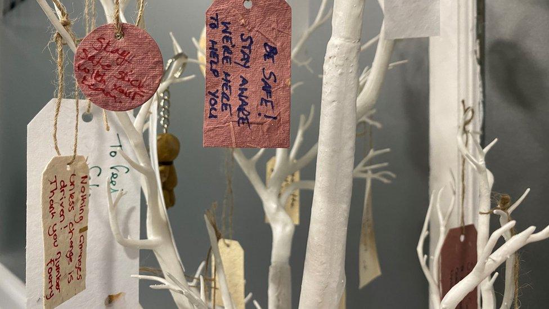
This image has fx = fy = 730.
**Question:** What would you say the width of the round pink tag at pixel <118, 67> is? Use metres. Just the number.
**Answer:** 0.048

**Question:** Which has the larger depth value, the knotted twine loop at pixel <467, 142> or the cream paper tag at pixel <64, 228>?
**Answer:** knotted twine loop

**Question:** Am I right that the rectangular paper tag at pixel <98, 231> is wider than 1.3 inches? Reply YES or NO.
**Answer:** YES.

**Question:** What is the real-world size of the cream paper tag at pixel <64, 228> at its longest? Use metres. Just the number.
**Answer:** 0.085

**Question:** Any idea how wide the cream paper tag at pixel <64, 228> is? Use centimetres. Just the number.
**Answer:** 2.5

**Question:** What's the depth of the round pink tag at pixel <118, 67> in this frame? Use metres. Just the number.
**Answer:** 0.394

